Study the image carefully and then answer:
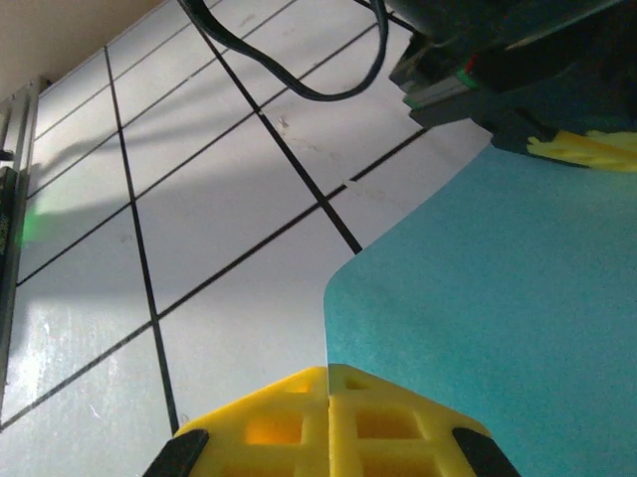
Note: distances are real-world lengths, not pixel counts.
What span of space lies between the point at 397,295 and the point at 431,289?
12 mm

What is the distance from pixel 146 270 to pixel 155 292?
0.019 m

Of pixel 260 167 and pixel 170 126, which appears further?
pixel 170 126

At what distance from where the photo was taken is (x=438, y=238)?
15.1 cm

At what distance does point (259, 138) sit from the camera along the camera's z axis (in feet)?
0.767

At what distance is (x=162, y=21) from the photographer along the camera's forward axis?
16.34 inches

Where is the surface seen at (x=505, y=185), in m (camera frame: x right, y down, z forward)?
(0.072, -0.022, 0.151)

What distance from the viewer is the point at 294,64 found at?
0.857 ft

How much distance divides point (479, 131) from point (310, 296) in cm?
10.2

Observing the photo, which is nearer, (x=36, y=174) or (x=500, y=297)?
(x=500, y=297)

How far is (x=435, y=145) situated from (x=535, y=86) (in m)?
0.090

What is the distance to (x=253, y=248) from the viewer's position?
7.46 inches

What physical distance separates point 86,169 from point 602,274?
0.338 meters

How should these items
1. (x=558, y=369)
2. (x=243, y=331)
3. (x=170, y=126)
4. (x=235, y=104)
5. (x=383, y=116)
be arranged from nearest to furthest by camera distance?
(x=558, y=369) < (x=243, y=331) < (x=383, y=116) < (x=235, y=104) < (x=170, y=126)

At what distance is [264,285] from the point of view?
17.5cm

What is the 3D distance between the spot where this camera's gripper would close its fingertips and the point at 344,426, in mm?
29

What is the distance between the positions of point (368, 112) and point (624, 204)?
0.395 ft

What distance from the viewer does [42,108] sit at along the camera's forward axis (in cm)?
43.1

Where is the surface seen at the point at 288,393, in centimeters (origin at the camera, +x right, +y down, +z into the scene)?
(-0.6, 2.9, 7.7)

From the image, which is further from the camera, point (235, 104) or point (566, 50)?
point (235, 104)

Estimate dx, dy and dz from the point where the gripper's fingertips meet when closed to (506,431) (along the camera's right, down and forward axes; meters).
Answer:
(0.051, 0.019, 0.018)

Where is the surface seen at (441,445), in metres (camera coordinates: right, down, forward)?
(0.018, 0.030, 0.058)

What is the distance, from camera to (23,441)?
186 millimetres

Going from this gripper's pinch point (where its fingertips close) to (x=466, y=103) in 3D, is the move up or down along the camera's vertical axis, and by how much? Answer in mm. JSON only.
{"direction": "up", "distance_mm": 73}

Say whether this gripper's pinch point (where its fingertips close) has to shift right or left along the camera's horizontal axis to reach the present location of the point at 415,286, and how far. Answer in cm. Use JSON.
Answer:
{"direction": "right", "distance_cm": 3.4}

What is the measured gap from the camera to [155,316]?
0.193m

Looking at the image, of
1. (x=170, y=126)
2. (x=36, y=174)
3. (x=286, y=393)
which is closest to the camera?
(x=286, y=393)
